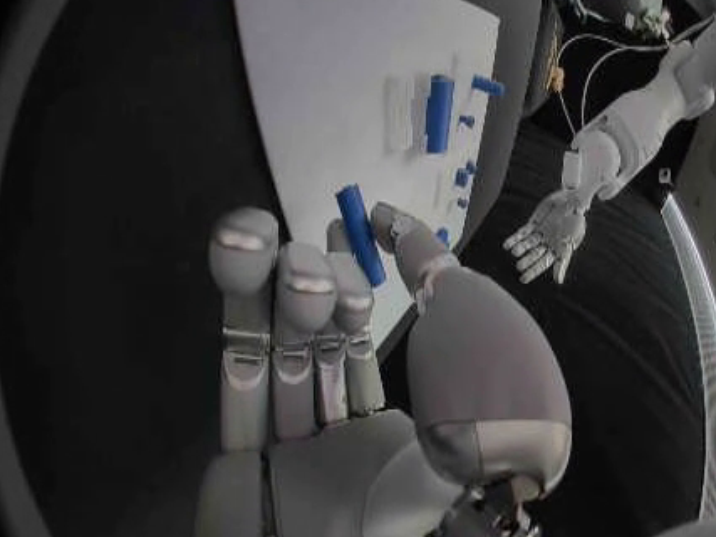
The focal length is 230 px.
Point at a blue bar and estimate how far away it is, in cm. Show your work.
Pixel: (440, 106)
Endpoints: (434, 153), (442, 75)
Size in pixels = √((442 - 434)² + (153 - 75)²) = 78 px
Actual size ≈ 6.2 cm
Depth = focal length · actual size / size in pixels = 230 · 6.2 / 78 = 18.3 cm
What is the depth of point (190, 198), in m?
0.090
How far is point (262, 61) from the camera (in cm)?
8.5
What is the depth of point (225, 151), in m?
0.096
